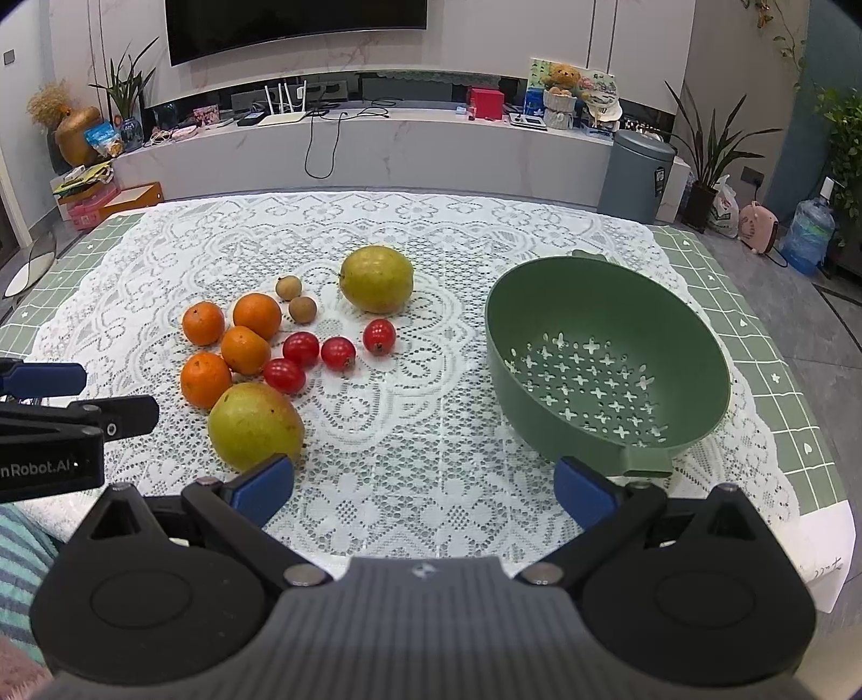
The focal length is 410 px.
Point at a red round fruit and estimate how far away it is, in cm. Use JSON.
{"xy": [300, 346], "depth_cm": 32.7}
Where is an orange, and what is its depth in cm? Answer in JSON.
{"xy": [204, 377], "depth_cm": 28.7}
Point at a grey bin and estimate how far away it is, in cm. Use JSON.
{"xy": [639, 168], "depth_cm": 118.5}
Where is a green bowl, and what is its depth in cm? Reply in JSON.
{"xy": [606, 372], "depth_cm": 34.5}
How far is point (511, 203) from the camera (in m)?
0.585
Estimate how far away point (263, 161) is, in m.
1.485
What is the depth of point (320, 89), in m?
1.447
